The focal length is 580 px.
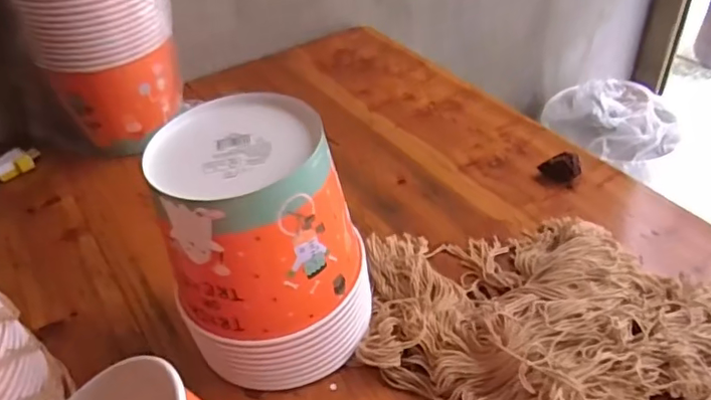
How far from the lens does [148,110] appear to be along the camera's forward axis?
0.732 m

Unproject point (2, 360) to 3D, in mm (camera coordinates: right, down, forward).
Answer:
(-254, 116, 410)

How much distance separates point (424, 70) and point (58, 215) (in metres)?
0.539

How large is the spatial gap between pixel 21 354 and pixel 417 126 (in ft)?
1.680

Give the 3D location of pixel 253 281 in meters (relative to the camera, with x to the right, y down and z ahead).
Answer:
(-0.072, 0.058, 0.409)

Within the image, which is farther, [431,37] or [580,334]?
[431,37]

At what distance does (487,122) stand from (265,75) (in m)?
0.349

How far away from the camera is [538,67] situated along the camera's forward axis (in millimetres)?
1357

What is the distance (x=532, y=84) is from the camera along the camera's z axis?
1.383 meters

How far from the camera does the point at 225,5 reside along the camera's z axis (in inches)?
34.45

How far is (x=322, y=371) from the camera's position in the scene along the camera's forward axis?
488 millimetres

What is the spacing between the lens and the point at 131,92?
0.709m

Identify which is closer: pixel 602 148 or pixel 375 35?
pixel 375 35

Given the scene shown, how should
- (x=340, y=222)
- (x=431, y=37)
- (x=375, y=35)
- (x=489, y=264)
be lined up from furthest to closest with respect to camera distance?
(x=431, y=37) → (x=375, y=35) → (x=489, y=264) → (x=340, y=222)

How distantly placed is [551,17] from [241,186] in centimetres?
111.2

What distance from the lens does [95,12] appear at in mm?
629

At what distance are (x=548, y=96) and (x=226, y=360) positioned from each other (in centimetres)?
114.5

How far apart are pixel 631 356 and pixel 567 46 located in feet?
3.564

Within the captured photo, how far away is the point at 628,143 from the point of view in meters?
1.165

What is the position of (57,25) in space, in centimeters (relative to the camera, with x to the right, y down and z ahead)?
(-32.2, -18.9, 62.1)

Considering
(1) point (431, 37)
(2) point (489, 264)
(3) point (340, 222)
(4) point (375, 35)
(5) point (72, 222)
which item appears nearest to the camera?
(3) point (340, 222)

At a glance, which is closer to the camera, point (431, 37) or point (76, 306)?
point (76, 306)

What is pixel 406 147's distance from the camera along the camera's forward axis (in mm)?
719
